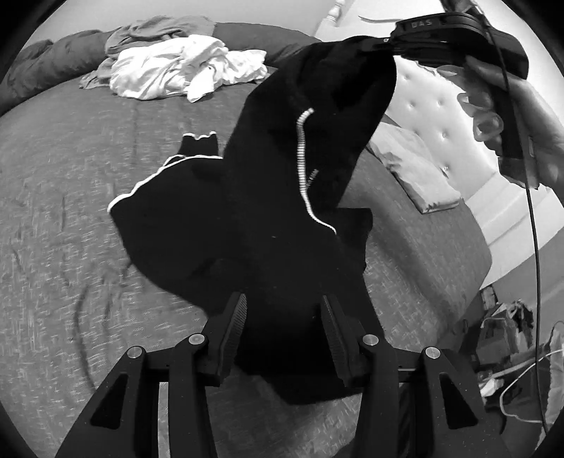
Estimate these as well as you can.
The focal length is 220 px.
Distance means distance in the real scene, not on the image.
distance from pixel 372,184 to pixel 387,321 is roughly thirty-one centimetres
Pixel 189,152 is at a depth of thirty centimetres.
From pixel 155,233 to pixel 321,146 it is twenty centimetres.
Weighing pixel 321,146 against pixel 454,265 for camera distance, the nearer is pixel 321,146.
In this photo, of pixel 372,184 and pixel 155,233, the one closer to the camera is pixel 155,233.
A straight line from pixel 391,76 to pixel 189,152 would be thirty centimetres long.
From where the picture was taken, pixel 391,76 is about seventeen centimetres away.
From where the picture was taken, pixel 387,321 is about twenty-six centimetres away.
